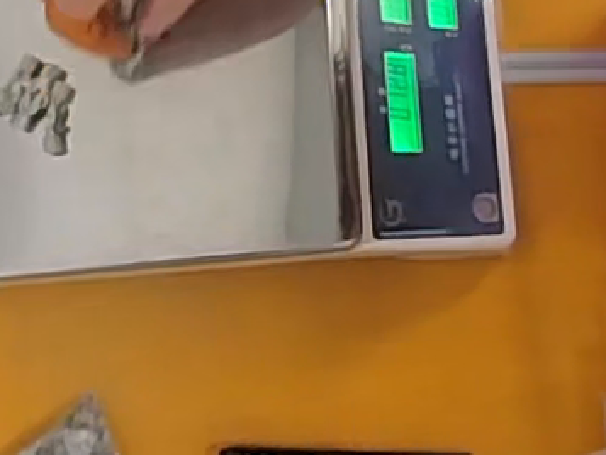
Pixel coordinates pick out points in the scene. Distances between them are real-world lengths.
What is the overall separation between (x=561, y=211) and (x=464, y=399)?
12.9 cm

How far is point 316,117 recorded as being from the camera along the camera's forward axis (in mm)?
505

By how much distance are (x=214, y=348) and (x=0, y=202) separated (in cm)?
15.4

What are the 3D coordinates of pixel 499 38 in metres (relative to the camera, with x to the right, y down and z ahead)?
(0.121, -0.117, 0.584)

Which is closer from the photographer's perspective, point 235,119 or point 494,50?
point 235,119

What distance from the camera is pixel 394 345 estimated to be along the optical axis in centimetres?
59.8

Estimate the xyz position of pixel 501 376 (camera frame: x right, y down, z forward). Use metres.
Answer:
(0.121, 0.091, 0.594)

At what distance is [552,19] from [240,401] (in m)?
0.302

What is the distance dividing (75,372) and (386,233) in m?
0.206

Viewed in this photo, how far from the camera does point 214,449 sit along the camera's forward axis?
586 mm

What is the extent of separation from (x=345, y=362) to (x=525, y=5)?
247 mm

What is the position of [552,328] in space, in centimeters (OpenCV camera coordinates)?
(15.1, 6.2, 58.4)

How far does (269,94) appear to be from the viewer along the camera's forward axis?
50.7 cm

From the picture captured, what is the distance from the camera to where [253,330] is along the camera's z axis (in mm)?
596

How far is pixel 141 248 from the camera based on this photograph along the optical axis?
496mm

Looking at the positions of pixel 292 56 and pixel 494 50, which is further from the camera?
pixel 494 50

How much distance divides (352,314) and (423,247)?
88 millimetres

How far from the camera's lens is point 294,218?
48.6 cm

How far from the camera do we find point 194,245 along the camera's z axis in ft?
1.619

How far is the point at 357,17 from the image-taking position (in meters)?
0.524

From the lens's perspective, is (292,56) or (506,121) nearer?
(292,56)
